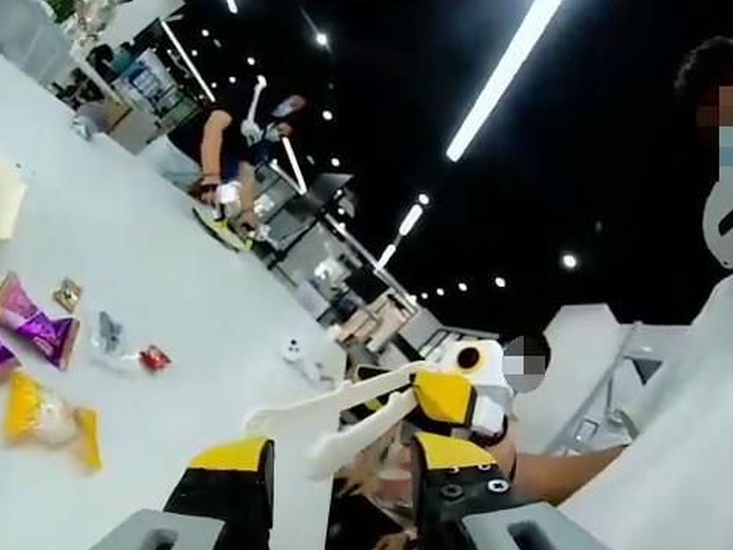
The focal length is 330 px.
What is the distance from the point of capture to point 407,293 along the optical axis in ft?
19.441

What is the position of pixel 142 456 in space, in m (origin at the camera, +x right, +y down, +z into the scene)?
(-0.164, 0.136, 0.172)

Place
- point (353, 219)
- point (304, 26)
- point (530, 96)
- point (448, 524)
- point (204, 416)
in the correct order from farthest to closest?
point (353, 219) > point (304, 26) > point (530, 96) > point (204, 416) > point (448, 524)

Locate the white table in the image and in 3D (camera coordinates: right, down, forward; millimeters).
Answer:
[150,236], at (-439, -83, 557)

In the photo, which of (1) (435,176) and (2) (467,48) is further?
(1) (435,176)

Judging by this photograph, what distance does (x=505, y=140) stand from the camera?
2.535 meters

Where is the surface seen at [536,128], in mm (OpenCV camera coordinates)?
(1387, -1167, 2168)

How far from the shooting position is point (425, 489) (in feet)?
0.234

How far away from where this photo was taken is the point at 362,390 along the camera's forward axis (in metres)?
0.167

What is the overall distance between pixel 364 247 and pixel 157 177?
484.3 cm

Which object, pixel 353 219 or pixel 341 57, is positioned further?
pixel 353 219

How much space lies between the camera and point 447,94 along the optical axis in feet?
8.694

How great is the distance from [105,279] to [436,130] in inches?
134.66

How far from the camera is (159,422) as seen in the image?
0.220 m

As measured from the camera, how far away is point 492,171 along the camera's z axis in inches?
117.53

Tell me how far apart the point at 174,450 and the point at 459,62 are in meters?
2.950

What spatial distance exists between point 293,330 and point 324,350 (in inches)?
8.68

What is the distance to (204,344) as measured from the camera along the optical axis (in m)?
0.427
